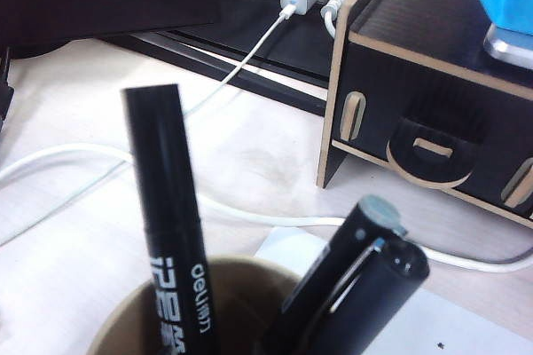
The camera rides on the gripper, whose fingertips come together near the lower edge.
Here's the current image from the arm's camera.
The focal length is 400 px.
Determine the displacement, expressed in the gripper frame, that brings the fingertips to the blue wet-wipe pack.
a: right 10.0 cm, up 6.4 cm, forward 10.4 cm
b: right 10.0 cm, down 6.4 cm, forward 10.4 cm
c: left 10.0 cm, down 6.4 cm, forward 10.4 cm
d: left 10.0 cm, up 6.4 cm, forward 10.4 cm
a: right 10.0 cm, up 6.4 cm, forward 10.4 cm
